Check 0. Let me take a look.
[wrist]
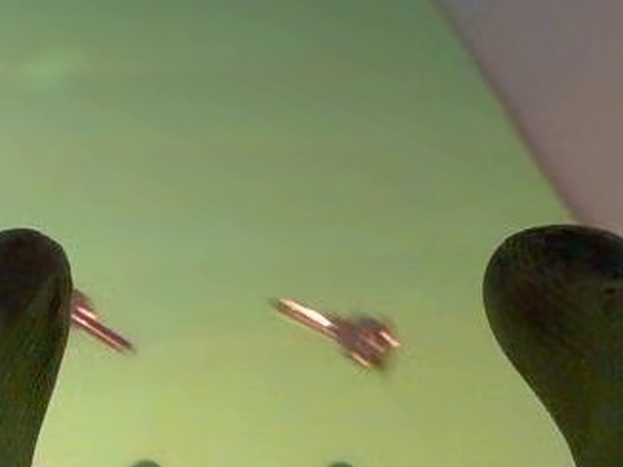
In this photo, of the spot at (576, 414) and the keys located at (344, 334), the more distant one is the keys located at (344, 334).
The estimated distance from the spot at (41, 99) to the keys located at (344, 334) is 199 mm.
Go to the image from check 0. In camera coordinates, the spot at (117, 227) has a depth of 348 mm.
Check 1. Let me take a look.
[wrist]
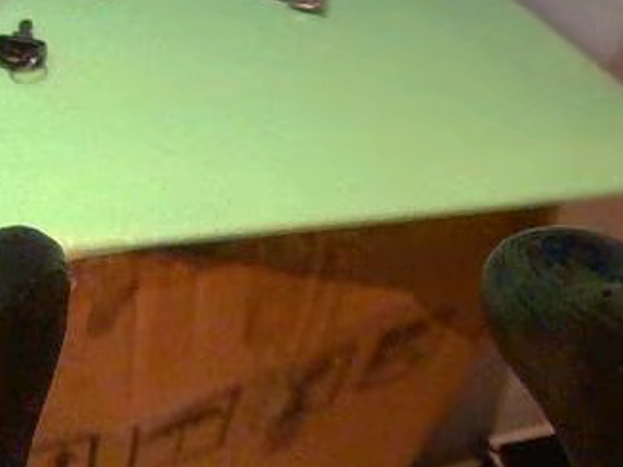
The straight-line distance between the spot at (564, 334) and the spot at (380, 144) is 227 mm.
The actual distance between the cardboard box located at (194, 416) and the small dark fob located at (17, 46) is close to 175 mm.
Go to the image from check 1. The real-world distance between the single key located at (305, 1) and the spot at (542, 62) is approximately 125 mm.
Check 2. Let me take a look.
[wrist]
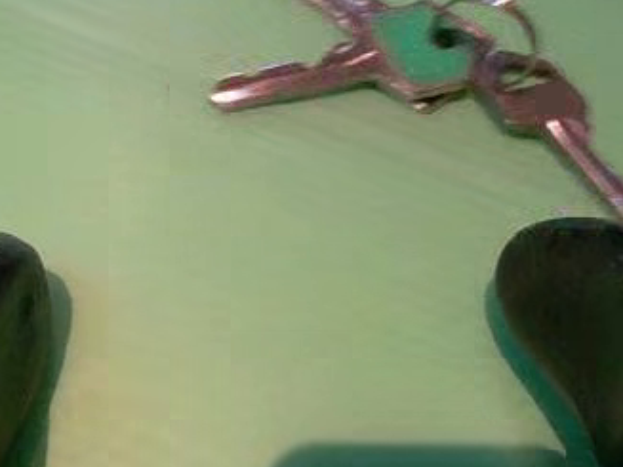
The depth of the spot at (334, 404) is 105 mm.
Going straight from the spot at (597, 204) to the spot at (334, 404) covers 62 mm.
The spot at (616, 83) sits 154 mm from the camera.
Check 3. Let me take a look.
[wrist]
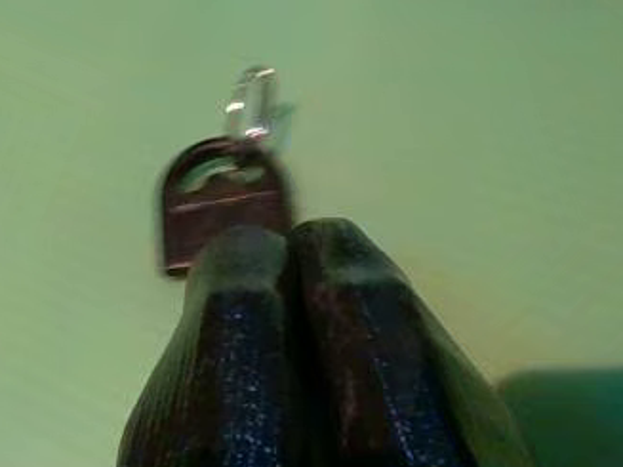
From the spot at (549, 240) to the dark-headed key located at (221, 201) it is 51 mm.
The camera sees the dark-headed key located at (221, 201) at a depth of 125 mm.
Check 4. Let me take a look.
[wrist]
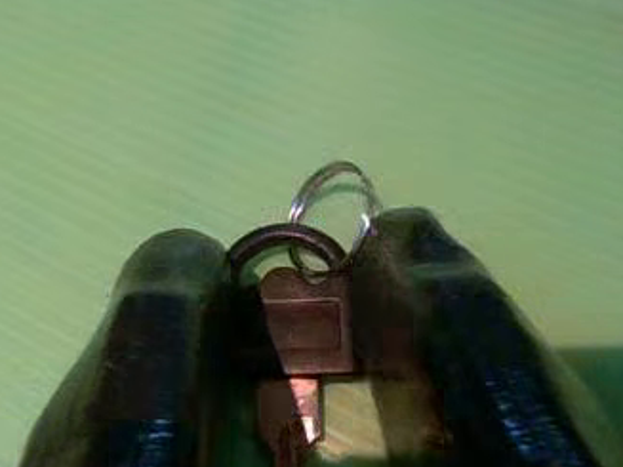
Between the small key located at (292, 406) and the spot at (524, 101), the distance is 59 mm.
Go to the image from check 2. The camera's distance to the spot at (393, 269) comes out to 120 mm.
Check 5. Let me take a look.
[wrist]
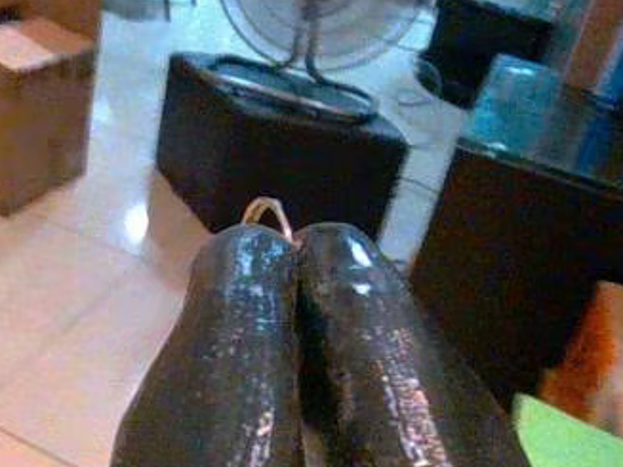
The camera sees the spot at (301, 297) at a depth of 83 mm.
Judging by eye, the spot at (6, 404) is 1086 mm from the camera.
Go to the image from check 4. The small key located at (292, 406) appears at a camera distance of 108 mm.
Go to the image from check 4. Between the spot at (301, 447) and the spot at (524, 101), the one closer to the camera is the spot at (301, 447).
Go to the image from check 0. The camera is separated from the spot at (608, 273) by 84 mm.
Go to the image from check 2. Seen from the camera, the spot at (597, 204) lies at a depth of 136 mm.
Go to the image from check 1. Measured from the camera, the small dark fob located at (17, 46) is 297 mm away.
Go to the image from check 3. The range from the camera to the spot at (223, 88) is 139 mm.
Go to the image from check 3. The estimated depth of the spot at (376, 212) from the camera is 123 mm.
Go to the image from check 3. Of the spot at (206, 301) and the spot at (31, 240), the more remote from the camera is the spot at (31, 240).
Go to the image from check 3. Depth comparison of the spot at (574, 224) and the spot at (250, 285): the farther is the spot at (574, 224).
